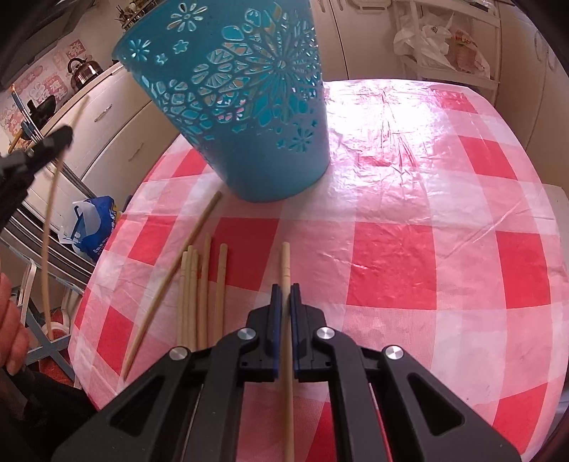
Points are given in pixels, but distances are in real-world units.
distance between pixel <304, 167> and pixel <339, 181> ... 3.2 cm.
distance between pixel <130, 313> and pixel <410, 133> ... 31.8 cm.
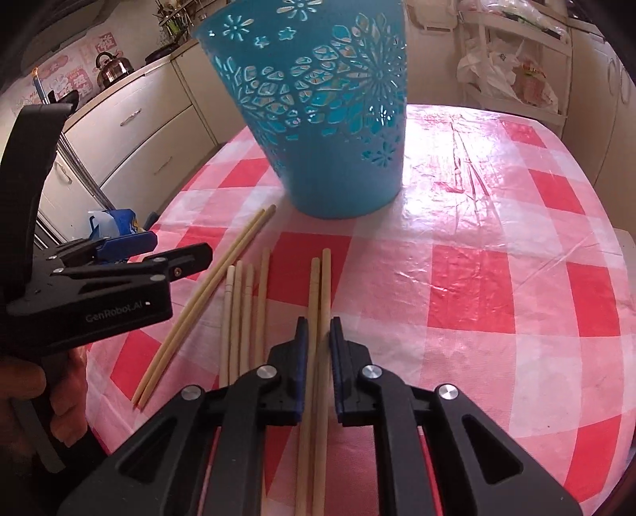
distance between pixel <260, 85> and pixel <477, 292> ... 16.4 cm.
distance between pixel <386, 310> and pixel <198, 147> ... 150.5 cm.
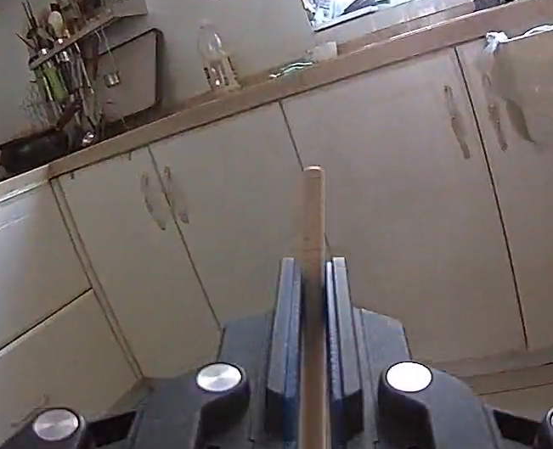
distance between pixel <193, 287> and pixel <422, 230> ... 61.3 cm.
distance between pixel <179, 346> and pixel <270, 40> ... 96.7 cm.
